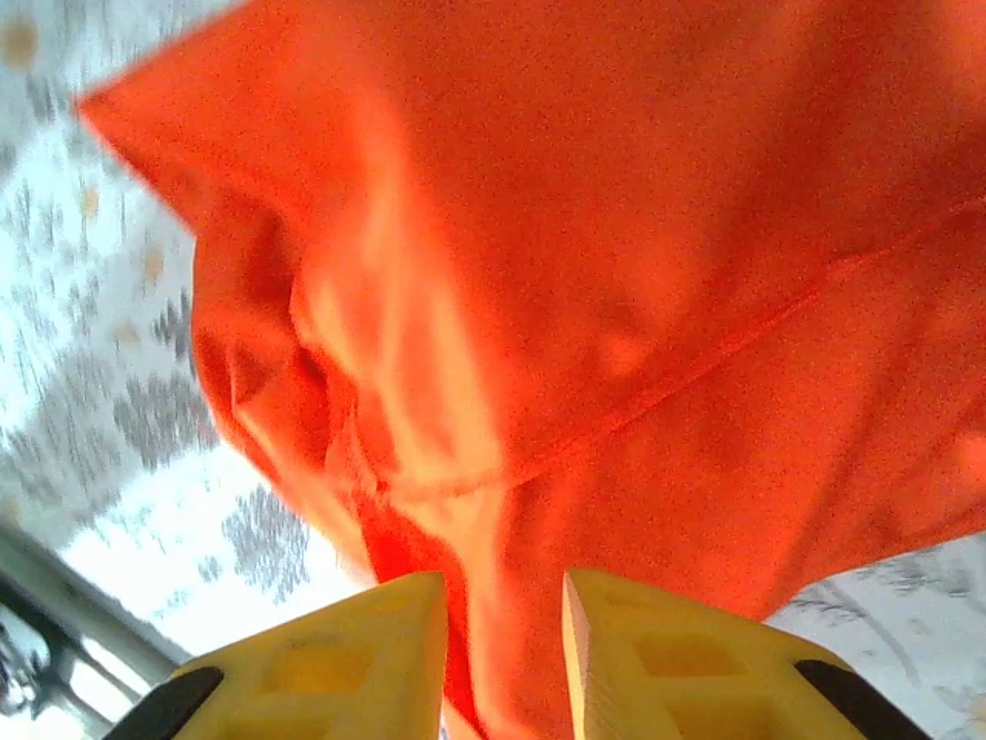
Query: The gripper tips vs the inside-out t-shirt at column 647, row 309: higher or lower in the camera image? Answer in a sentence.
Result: The gripper tips are lower in the camera image.
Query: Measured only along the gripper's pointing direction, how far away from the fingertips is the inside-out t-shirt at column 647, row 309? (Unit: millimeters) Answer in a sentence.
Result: Along the tool axis, the inside-out t-shirt at column 647, row 309 sits beyond the tool tip by 110 mm.
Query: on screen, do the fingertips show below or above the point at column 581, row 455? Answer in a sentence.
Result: In the picture, the fingertips are below the point at column 581, row 455.
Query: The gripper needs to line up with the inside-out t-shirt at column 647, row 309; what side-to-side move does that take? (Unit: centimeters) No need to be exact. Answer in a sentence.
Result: The off-center distance of the inside-out t-shirt at column 647, row 309 from the gripper centerline is 5 cm to the right.
